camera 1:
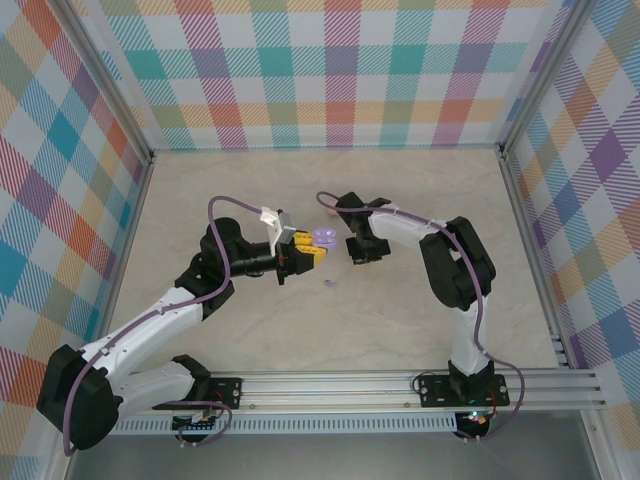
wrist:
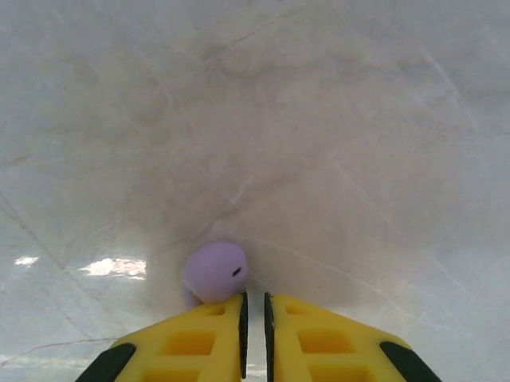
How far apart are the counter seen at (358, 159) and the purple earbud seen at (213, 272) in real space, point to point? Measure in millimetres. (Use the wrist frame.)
49 mm
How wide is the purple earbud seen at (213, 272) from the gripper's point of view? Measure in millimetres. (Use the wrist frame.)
18 mm
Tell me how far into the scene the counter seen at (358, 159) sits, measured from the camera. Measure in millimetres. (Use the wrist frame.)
83 mm
